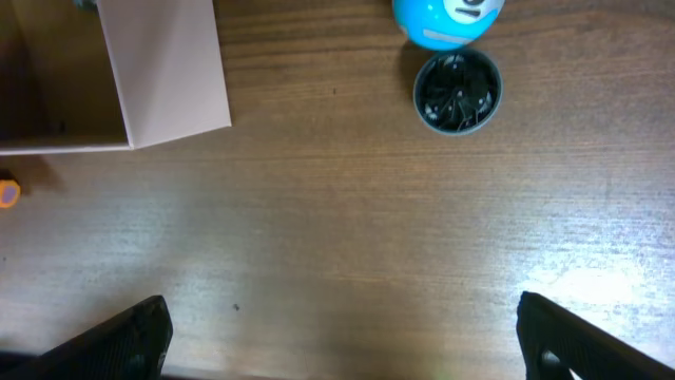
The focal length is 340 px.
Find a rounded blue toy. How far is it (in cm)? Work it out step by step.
Location: (441, 24)
Endpoints: (399, 25), (489, 25)
Size in pixels = 489 − 399 = 90 px
Physical size ≈ 4.8 cm
Depth = focal length × physical size / size in pixels = 340 × 4.8 / 90 = 18.1 cm
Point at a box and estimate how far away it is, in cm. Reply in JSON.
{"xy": [141, 101], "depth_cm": 18.7}
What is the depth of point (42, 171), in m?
0.33
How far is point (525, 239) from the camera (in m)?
0.25
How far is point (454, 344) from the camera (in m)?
0.29
